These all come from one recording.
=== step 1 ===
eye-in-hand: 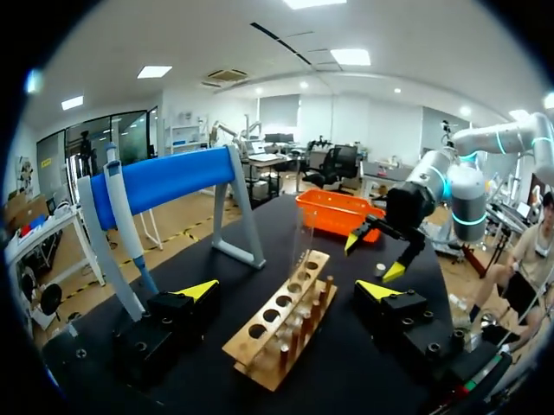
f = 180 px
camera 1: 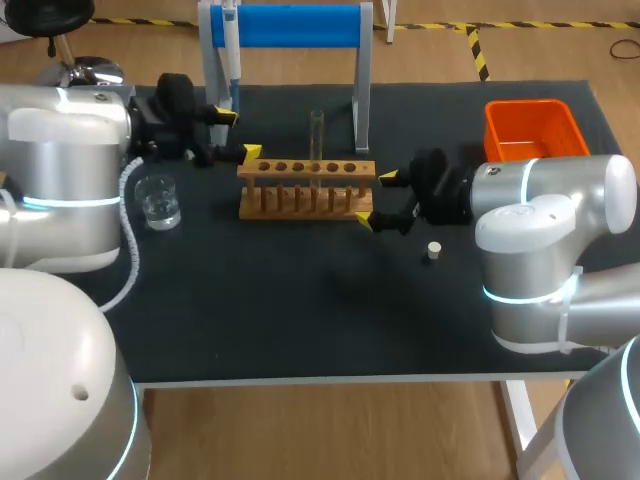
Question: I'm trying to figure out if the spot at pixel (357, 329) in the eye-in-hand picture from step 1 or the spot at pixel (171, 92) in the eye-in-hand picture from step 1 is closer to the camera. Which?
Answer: the spot at pixel (357, 329) in the eye-in-hand picture from step 1

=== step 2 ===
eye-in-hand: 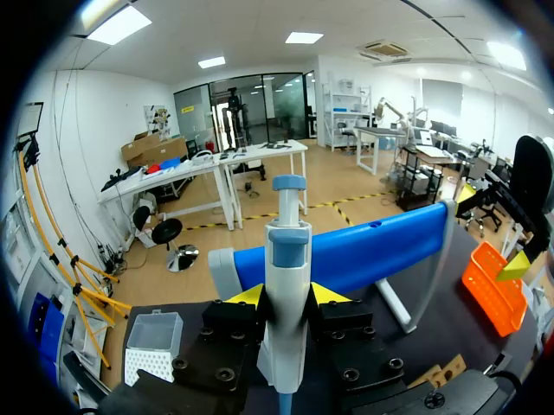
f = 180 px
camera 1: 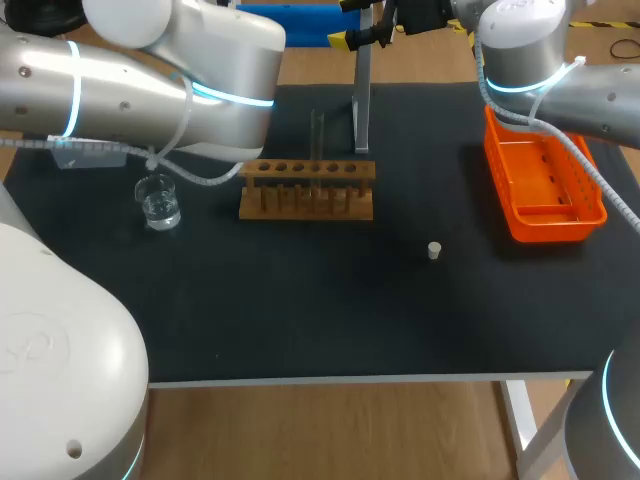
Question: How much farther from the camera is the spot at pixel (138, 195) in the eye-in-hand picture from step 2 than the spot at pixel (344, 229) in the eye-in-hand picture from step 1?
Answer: 65.5 in

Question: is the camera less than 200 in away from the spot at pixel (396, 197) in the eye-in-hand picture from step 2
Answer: yes

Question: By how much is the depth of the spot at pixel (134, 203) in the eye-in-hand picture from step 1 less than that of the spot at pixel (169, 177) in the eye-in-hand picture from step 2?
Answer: 46.9 in

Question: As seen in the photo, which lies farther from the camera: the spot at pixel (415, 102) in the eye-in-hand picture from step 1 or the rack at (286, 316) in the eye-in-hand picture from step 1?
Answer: the spot at pixel (415, 102) in the eye-in-hand picture from step 1

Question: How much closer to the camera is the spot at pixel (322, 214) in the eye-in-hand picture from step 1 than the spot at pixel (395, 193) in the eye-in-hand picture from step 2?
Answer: 67.0 in

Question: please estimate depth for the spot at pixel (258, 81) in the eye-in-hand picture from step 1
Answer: 140.8 in

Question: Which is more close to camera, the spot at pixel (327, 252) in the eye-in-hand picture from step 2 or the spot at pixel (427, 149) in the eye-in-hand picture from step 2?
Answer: the spot at pixel (327, 252) in the eye-in-hand picture from step 2

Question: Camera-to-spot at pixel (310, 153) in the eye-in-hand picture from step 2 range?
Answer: 161.2 in

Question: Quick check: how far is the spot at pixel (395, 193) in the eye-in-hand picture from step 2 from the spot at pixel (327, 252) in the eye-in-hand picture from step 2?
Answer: 103.3 in

